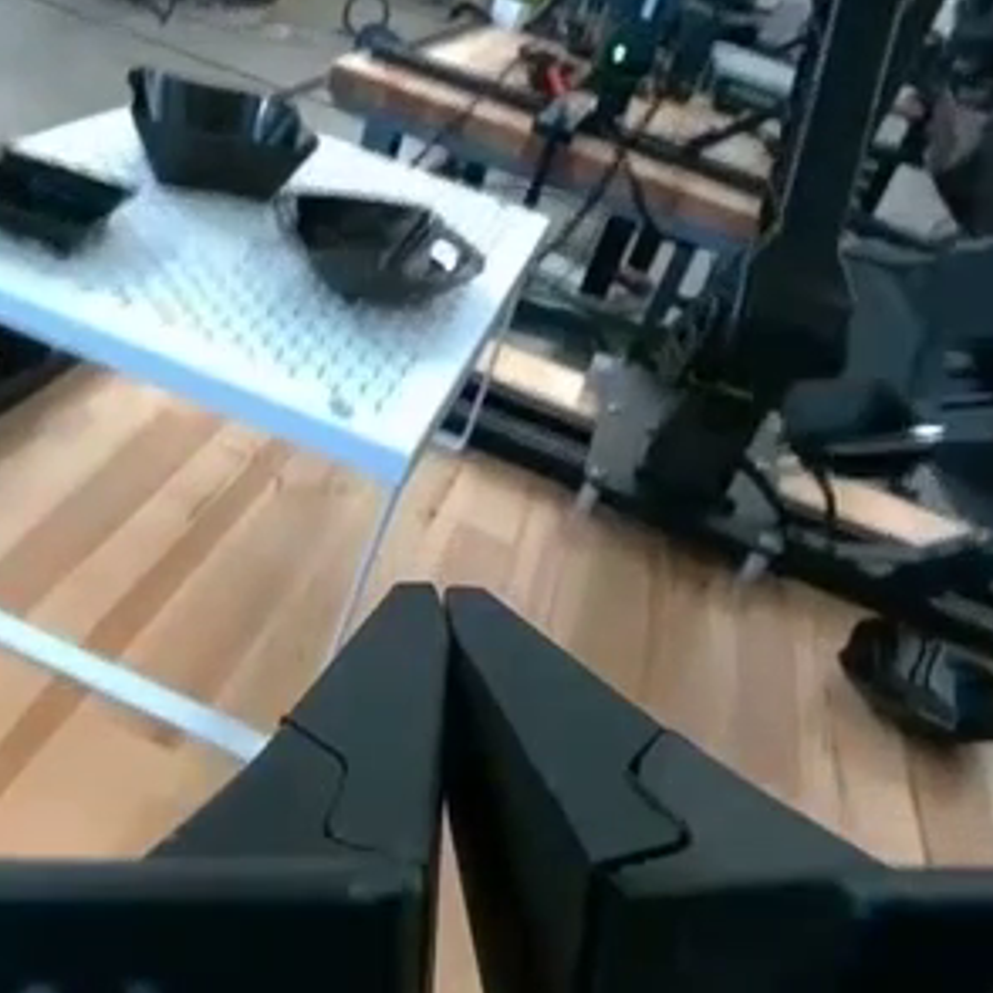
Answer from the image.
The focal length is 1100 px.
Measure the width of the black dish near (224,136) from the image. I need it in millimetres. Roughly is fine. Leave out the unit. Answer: 77
